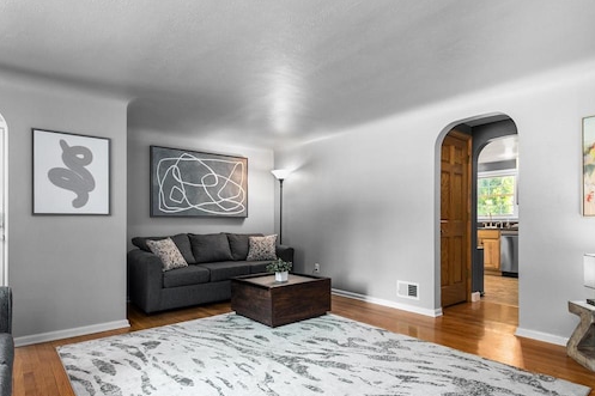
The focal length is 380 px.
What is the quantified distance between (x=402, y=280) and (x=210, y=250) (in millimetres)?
2703

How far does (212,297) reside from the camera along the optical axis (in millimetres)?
4701

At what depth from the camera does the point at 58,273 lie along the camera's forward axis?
3.51m

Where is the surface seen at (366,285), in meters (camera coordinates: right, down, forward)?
(0.93, 1.17, 4.97)

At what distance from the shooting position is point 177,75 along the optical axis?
130 inches

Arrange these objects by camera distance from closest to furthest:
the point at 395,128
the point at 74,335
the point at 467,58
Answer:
the point at 467,58
the point at 74,335
the point at 395,128

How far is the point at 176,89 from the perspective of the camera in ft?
12.0

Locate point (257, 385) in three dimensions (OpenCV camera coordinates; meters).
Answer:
(-0.25, 1.22, 2.40)

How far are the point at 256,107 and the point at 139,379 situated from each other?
2870 mm

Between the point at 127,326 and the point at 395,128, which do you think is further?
the point at 395,128

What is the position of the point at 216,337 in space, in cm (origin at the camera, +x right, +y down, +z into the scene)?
(-73, 127, 337)

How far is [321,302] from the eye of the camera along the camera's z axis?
4071mm

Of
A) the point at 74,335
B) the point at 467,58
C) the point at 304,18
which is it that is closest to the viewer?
the point at 304,18

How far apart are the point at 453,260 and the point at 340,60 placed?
311 centimetres

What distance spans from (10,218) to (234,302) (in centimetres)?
222

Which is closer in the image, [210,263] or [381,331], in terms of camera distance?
[381,331]

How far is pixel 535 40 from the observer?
102 inches

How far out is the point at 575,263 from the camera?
3.14m

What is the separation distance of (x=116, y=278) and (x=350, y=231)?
2.96m

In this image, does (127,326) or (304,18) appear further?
(127,326)

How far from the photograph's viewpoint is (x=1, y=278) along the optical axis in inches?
149

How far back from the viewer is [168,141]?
5582 millimetres

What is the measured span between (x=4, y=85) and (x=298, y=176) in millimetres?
3887
